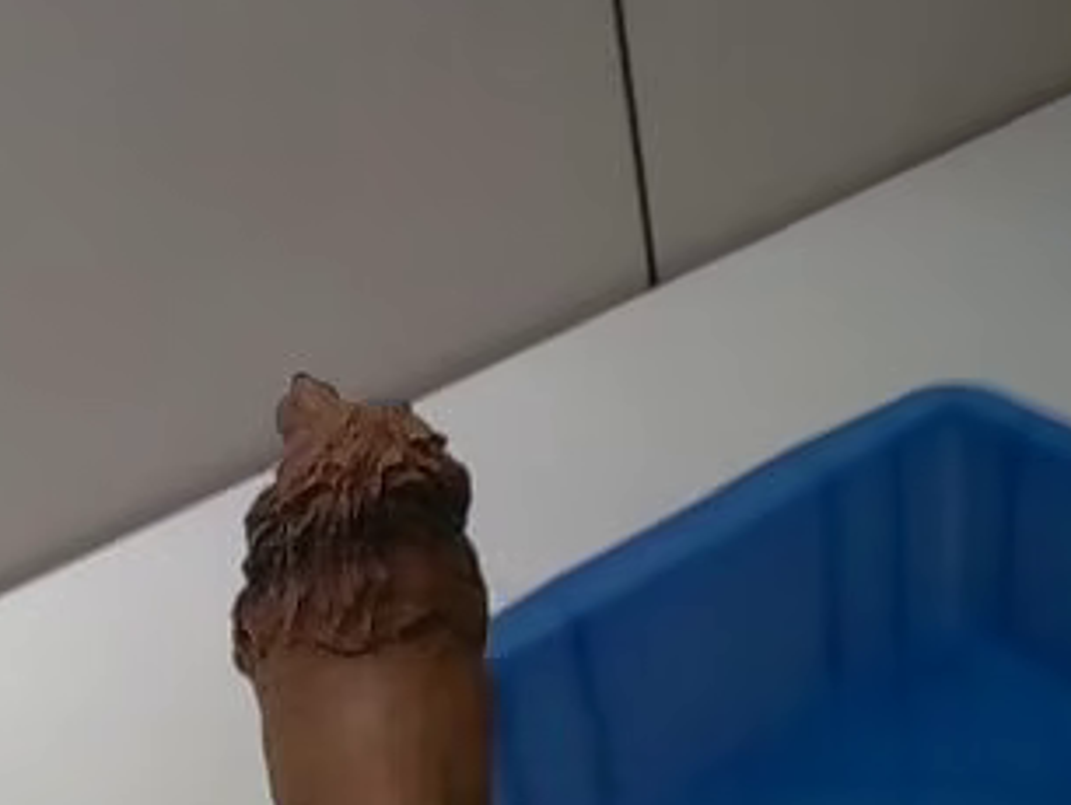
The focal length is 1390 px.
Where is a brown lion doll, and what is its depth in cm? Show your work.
Location: (358, 624)
Endpoints: (269, 769), (489, 766)
Span in the image = sqrt((489 - 269)^2 + (769 - 766)^2) = 220 px
True span ≈ 2.7 cm
Depth = focal length * true span / span in the image = 1390 * 2.7 / 220 = 17.1 cm
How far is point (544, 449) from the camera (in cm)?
48.8
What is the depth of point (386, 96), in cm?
50.3
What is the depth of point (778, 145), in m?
0.60
